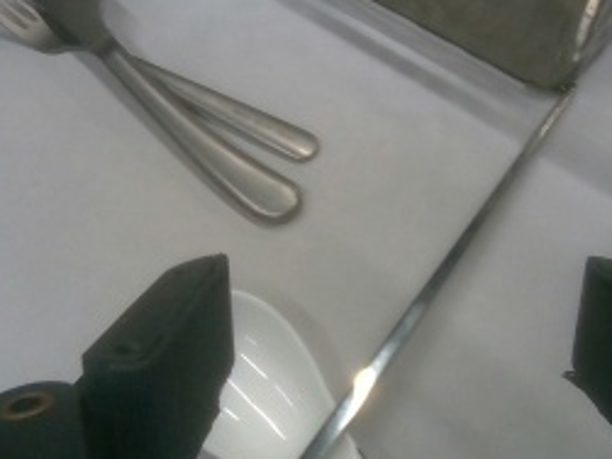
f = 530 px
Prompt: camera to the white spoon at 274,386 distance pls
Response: 0.157 metres

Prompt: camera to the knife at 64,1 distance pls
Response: 0.253 metres

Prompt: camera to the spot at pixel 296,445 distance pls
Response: 0.150 metres

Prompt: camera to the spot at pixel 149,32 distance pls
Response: 0.253 metres

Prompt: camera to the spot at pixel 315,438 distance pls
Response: 0.152 metres

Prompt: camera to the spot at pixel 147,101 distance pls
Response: 0.230 metres

